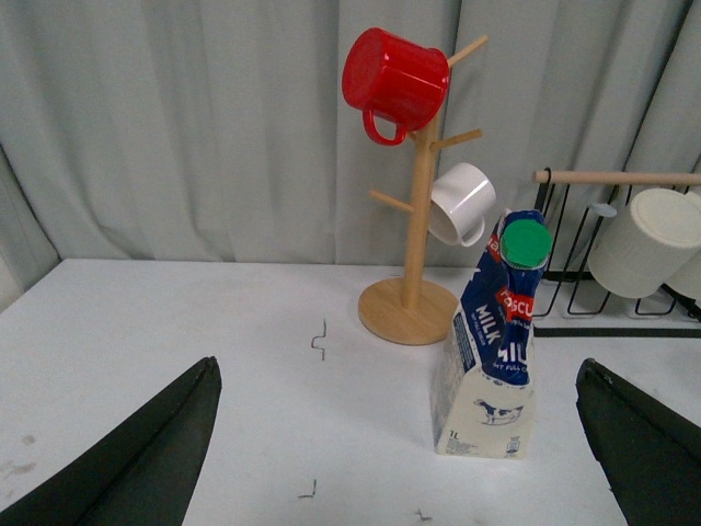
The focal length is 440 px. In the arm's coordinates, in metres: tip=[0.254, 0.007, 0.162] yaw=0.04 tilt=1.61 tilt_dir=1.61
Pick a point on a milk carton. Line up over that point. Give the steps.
Milk carton: at (493, 351)
Going straight down, the gripper lands: below the picture
Offset right in the picture: about 0.095 m
Offset up in the picture: about 0.162 m
Picture right, in the arm's axes = (cos(yaw), sin(yaw)) = (cos(0.04), sin(0.04)) = (0.999, 0.040)
Picture up, in the arm's axes = (-sin(yaw), cos(yaw)) = (-0.040, 0.999)
Move = offset right * picture right + offset up * picture up = 0.095 * (0.999, 0.040) + 0.162 * (-0.040, 0.999) = (0.088, 0.166) m
Target = tip + move = (0.254, 0.007) + (0.088, 0.166) = (0.342, 0.173) m
Length of the move = sqrt(0.088^2 + 0.166^2) = 0.188 m
Already lined up (within 0.02 m)? 0.188 >= 0.02, so no
